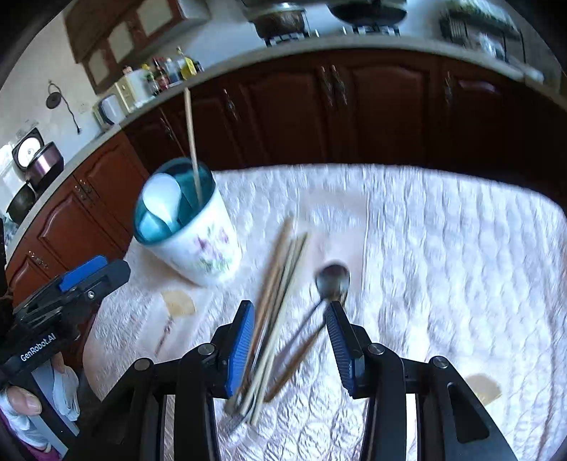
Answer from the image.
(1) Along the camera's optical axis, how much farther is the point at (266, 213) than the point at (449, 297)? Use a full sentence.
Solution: The distance from the camera to the point at (266, 213) minus the distance to the point at (449, 297) comes out to 5.8 inches.
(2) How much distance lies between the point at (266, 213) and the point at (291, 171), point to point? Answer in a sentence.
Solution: The segment joining the point at (266, 213) and the point at (291, 171) has a length of 3.0 inches.
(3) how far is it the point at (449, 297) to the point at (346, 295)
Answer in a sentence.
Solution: A straight line from the point at (449, 297) to the point at (346, 295) would be 4.9 inches long.
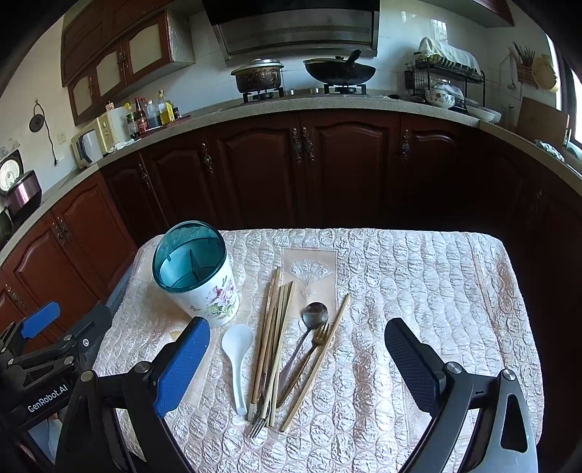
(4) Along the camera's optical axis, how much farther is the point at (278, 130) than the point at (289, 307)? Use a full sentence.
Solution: The distance from the camera to the point at (278, 130) minus the distance to the point at (289, 307) comes out to 16.4 inches.
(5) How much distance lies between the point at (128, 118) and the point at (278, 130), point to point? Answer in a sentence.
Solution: The segment joining the point at (128, 118) and the point at (278, 130) has a length of 42.1 inches.
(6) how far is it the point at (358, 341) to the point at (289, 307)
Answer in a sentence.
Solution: A straight line from the point at (358, 341) to the point at (289, 307) would be 4.9 inches long.
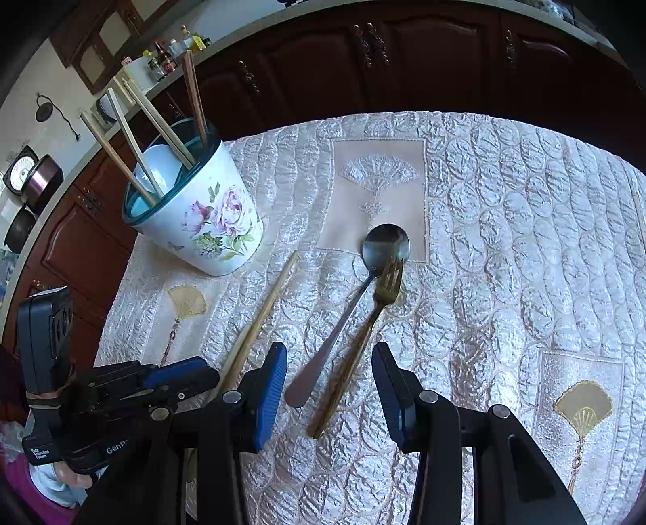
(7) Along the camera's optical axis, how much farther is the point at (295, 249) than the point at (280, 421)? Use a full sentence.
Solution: The distance from the camera to the point at (295, 249) minus the distance to the point at (280, 421) comes out to 2.8 inches.
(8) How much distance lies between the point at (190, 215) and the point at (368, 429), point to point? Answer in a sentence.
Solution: The segment joining the point at (190, 215) and the point at (368, 429) has a length of 8.1 inches.
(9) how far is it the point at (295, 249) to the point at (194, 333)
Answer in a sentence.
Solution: A straight line from the point at (295, 249) to the point at (194, 333) would be 5.3 inches long.
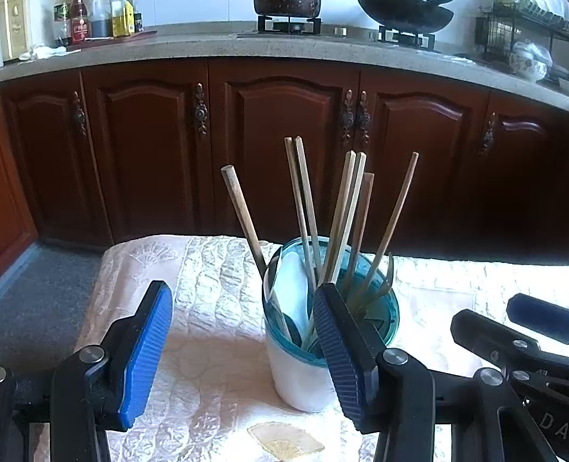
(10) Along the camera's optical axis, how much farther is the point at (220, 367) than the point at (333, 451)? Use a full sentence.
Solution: The distance from the camera to the point at (220, 367) minus the distance to the point at (333, 451) comes out to 2.6 inches.
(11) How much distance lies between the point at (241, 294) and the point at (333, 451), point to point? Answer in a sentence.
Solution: The segment joining the point at (241, 294) and the point at (333, 451) has a length of 8.4 inches.
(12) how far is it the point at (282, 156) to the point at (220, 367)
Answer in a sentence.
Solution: A straight line from the point at (282, 156) to the point at (220, 367) would be 27.9 inches long.
